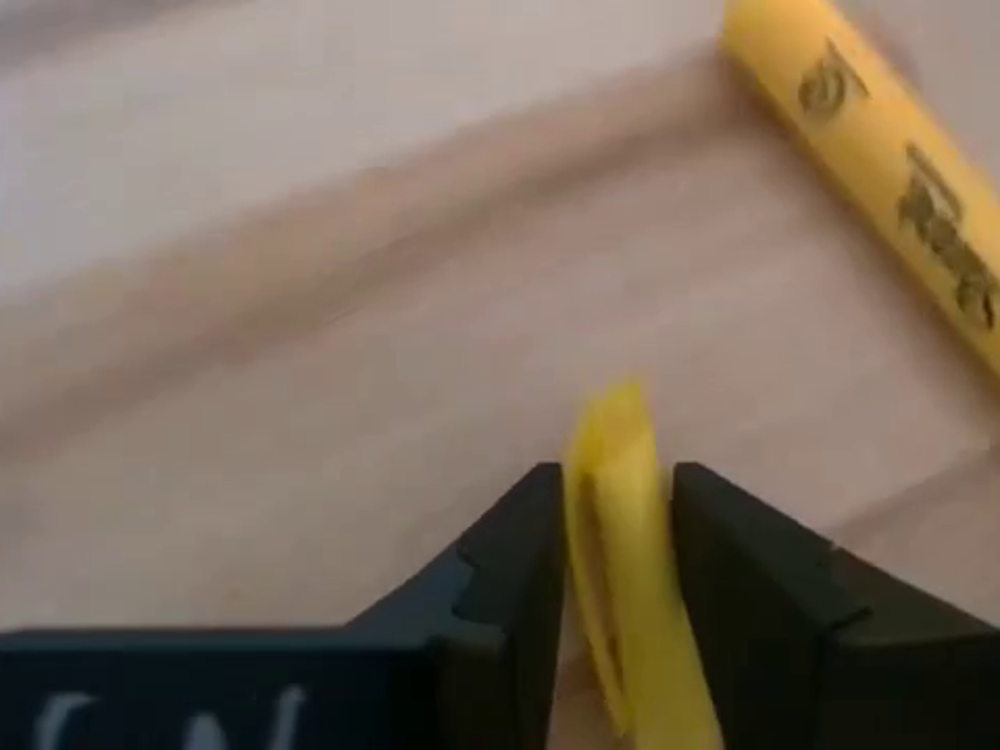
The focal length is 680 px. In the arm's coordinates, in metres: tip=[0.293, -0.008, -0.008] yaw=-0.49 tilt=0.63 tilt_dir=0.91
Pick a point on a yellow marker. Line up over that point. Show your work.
Yellow marker: pixel (615, 546)
Spot straight below the gripper: (624, 499)
Gap right in the picture ≈ -0.003 m
Gap up in the picture ≈ -0.007 m
Picture right, in the arm's axes = (cos(yaw), sin(yaw)) = (cos(-0.49), sin(-0.49)) = (0.882, -0.471)
Picture up, in the arm's axes = (-sin(yaw), cos(yaw)) = (0.471, 0.882)
Move = gap right · picture right + gap up · picture up = -0.003 · (0.882, -0.471) + (-0.007) · (0.471, 0.882) = (-0.006, -0.005) m
Target = tip + move = (0.293, -0.008) + (-0.006, -0.005) = (0.287, -0.013) m
Distance to move = √((-0.006)² + (-0.005)²) = 0.008 m
Lined up before moving (within 0.02 m)? 0.008 < 0.02, so yes
